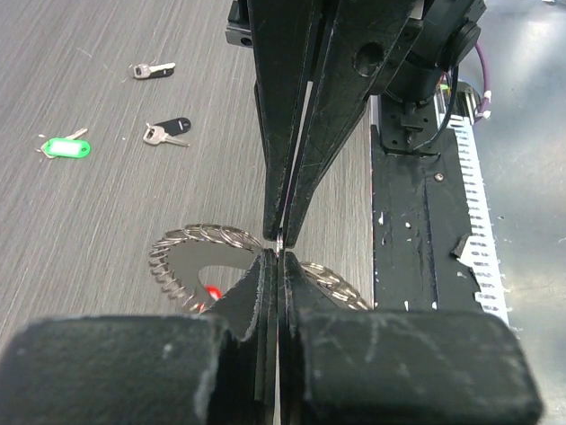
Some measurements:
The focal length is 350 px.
Work out how far pixel 176,57 is from the green key at 66,148. In millimetres, please.
187
Work out how far pixel 522,117 is from pixel 490,244. In millimetres, please.
199
Work out how far pixel 112,170 is from pixel 364,229. In millimetres, please.
279
